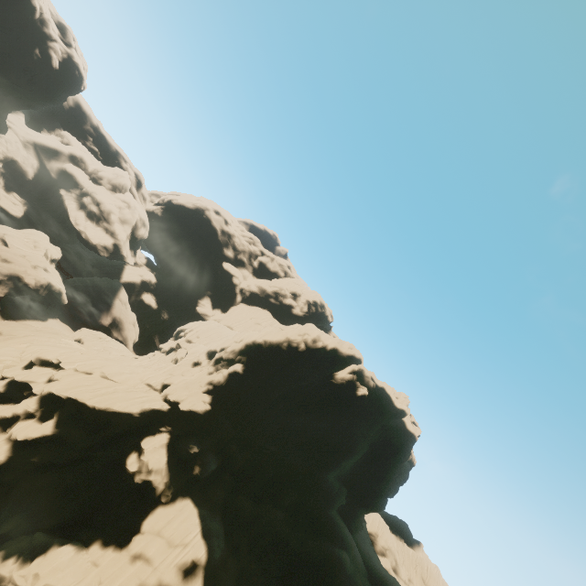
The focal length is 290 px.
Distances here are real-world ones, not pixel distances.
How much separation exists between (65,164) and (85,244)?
2579cm

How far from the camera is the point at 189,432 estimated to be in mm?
33000

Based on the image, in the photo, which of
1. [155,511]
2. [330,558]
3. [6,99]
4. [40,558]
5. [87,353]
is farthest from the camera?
[6,99]

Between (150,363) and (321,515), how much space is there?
34079mm

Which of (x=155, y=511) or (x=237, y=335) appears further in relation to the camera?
(x=237, y=335)

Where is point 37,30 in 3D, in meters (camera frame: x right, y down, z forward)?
(-43.45, -44.54, 49.75)

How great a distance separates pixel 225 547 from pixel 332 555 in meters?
13.8

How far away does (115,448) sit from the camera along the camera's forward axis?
28.5 metres

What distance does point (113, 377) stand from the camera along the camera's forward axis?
34.3m

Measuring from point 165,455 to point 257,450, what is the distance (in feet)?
39.8

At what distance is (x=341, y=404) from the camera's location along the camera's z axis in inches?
1367

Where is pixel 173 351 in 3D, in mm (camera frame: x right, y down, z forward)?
(-22302, 10852, 54688)

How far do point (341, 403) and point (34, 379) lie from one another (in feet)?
112

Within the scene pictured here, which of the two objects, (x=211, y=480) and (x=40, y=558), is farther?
(x=211, y=480)

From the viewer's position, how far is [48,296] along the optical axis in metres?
55.8

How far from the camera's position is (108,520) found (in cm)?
2631

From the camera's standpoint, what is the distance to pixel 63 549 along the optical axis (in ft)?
74.6

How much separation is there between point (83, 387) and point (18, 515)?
10.4 m

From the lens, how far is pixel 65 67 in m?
55.3

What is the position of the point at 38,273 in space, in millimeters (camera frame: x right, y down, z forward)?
(-45798, -3548, 52812)

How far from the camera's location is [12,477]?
24.3 m

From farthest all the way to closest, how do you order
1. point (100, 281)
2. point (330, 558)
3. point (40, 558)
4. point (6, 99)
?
point (100, 281)
point (6, 99)
point (330, 558)
point (40, 558)

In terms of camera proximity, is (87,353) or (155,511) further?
(87,353)
